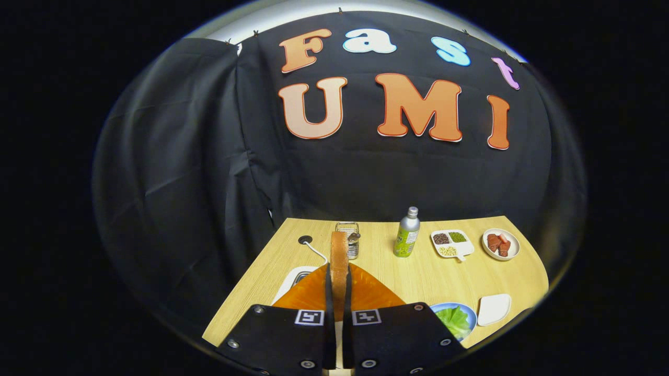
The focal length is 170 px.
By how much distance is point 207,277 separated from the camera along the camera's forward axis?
522 millimetres

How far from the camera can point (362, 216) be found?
831mm

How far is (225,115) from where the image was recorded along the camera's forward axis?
59.4 cm

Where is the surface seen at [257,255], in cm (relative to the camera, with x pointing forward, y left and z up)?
(84.7, 46.6, -39.4)

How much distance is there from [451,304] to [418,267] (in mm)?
197

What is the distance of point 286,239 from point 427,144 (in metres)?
0.69

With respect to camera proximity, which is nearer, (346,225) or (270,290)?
(270,290)

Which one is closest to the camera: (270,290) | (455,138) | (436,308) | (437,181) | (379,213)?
(436,308)

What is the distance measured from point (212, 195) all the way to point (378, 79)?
882 mm

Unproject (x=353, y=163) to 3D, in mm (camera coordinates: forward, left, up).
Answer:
(718, -61, 154)

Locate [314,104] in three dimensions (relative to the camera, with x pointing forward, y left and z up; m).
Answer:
(0.615, 0.099, 0.435)

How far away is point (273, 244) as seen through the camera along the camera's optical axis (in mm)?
571

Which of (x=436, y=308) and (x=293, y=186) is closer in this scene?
(x=436, y=308)

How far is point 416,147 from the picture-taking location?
0.61 m

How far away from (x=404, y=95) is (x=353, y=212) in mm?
650

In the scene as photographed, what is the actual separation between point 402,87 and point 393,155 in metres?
0.33

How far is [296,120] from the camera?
2.214 ft

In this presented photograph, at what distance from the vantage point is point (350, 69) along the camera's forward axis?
0.51 metres

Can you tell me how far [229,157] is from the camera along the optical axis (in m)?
0.67

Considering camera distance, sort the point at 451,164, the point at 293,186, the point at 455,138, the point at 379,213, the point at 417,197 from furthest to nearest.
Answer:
1. the point at 293,186
2. the point at 379,213
3. the point at 417,197
4. the point at 451,164
5. the point at 455,138

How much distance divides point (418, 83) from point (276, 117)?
0.65 meters

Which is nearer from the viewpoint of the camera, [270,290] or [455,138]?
[270,290]

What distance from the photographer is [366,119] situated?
0.60 meters
